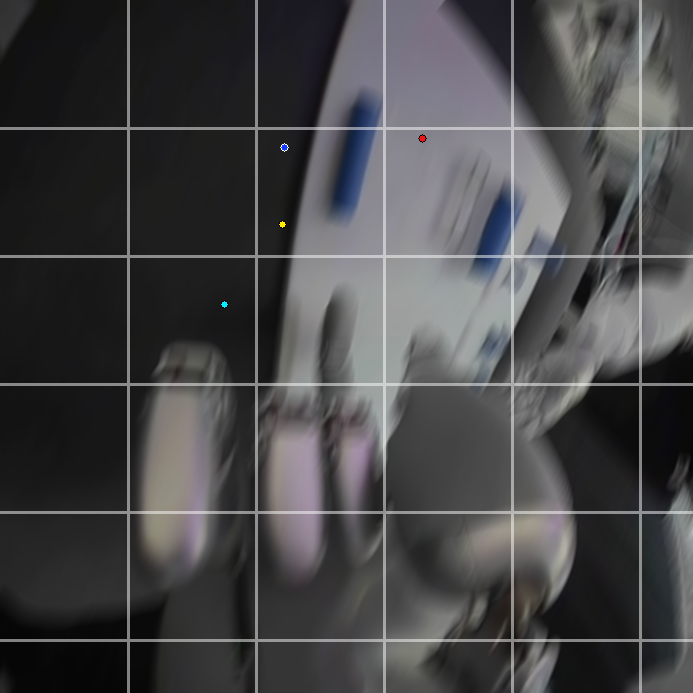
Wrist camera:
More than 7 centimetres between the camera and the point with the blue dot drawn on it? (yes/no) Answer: yes
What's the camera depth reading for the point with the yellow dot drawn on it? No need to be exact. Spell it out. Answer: thirteen centimetres
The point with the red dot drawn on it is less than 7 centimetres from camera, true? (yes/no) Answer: no
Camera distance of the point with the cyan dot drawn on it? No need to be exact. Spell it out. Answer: thirteen centimetres
